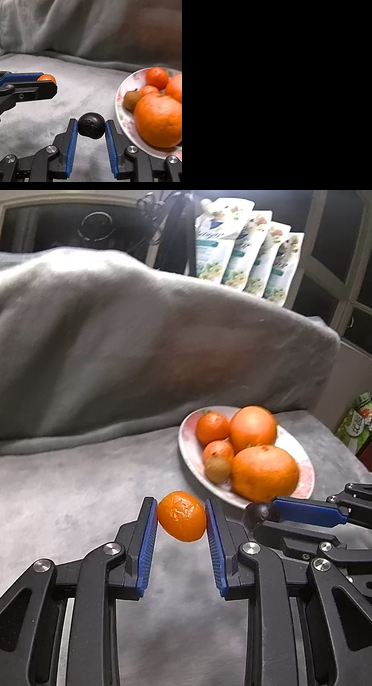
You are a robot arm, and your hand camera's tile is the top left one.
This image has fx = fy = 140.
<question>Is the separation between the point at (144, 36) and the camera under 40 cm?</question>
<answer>Yes</answer>
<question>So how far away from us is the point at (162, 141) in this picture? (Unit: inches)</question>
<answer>4.8 in</answer>
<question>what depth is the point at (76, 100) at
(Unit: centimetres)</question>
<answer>23.7 cm</answer>
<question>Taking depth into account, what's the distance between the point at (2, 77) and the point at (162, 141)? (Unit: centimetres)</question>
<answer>18.3 cm</answer>
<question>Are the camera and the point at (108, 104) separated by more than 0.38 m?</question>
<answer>No</answer>
